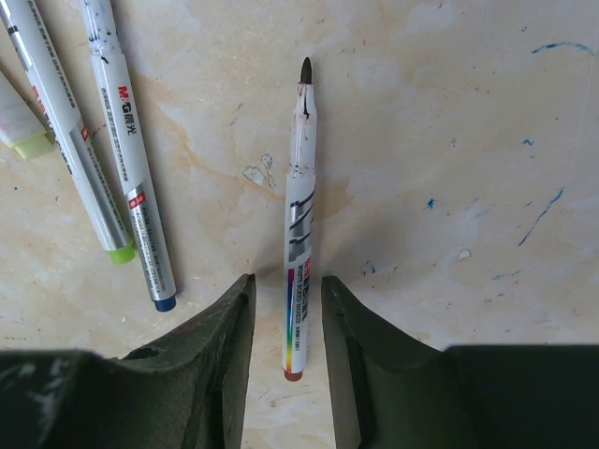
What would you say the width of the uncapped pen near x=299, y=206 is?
1.0 centimeters.
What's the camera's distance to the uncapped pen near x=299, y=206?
12.7 centimeters.
